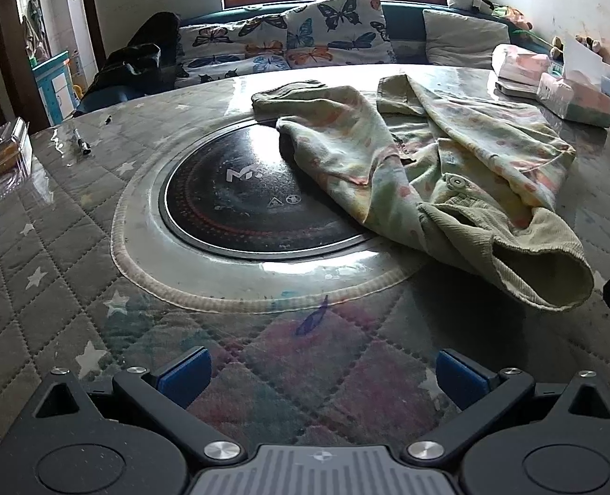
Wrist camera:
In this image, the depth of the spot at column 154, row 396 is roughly 7.8 cm.
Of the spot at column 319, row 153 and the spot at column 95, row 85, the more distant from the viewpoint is the spot at column 95, row 85.
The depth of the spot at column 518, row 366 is 15.5 cm.
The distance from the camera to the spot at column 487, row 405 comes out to 7.1 cm.
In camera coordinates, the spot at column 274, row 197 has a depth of 28.1 cm.
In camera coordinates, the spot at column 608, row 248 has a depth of 20.8 cm.
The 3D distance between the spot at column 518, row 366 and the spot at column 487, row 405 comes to 11.3 cm.
